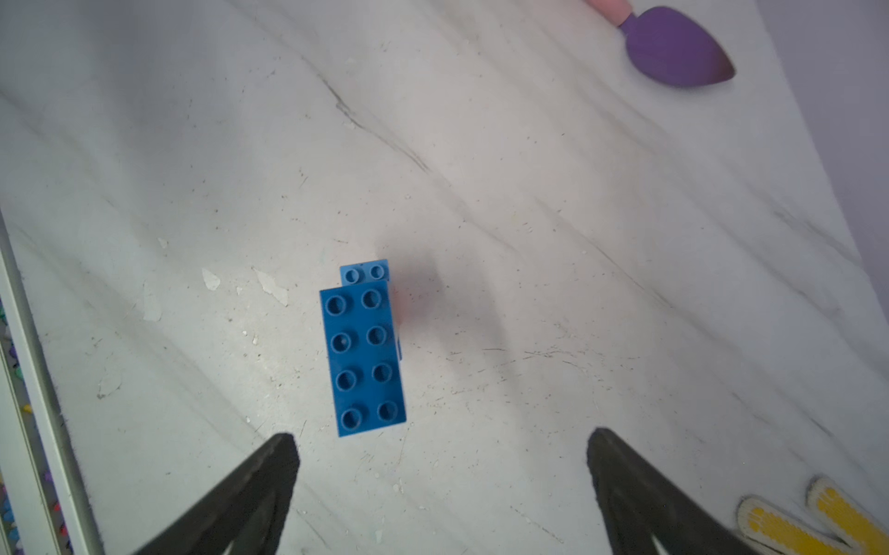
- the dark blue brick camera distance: 15 cm
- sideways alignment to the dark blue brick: Left by 4 cm
